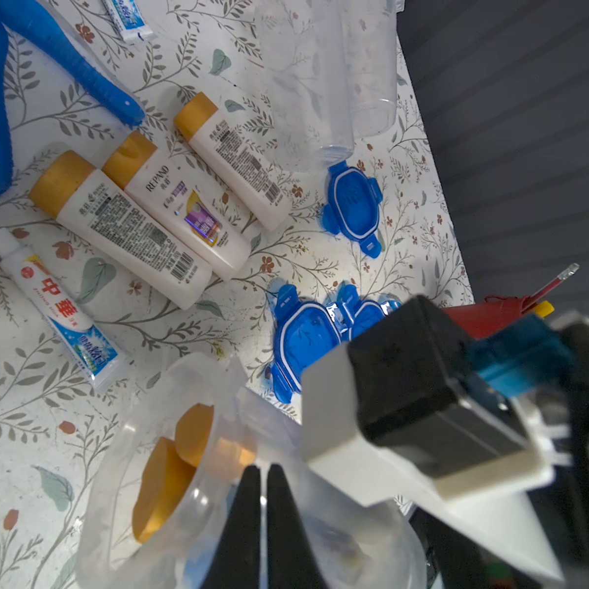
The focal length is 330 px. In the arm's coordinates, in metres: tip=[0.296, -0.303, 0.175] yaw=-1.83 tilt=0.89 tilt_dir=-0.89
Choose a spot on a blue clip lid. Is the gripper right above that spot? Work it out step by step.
Blue clip lid: at (350, 213)
Where the gripper would land: (119, 418)
Gap right in the picture ≈ 0.241 m
Gap up in the picture ≈ 0.197 m
Picture right, in the arm's axes = (cos(yaw), sin(yaw)) = (cos(-1.83), sin(-1.83)) = (-0.256, -0.967)
Picture up, in the arm's axes = (-sin(yaw), cos(yaw)) = (0.967, -0.256)
Move = gap right * picture right + gap up * picture up = 0.241 * (-0.256, -0.967) + 0.197 * (0.967, -0.256) = (0.129, -0.283) m
New position = tip + move = (0.296, -0.303) + (0.129, -0.283) = (0.425, -0.586) m
Length of the move = sqrt(0.129^2 + (-0.283)^2) = 0.311 m
Lined up (within 0.02 m)? 0.311 >= 0.02, so no
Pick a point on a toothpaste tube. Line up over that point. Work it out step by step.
Toothpaste tube: at (98, 357)
Where the gripper would land: (119, 418)
Gap right in the picture ≈ -0.019 m
Gap up in the picture ≈ 0.037 m
Picture right, in the arm's axes = (cos(yaw), sin(yaw)) = (cos(-1.83), sin(-1.83)) = (-0.256, -0.967)
Picture up, in the arm's axes = (-sin(yaw), cos(yaw)) = (0.967, -0.256)
Move = gap right * picture right + gap up * picture up = -0.019 * (-0.256, -0.967) + 0.037 * (0.967, -0.256) = (0.041, 0.009) m
New position = tip + move = (0.296, -0.303) + (0.041, 0.009) = (0.337, -0.294) m
Length of the move = sqrt(0.041^2 + 0.009^2) = 0.042 m
Lined up before the move (within 0.02 m)? 0.042 >= 0.02, so no
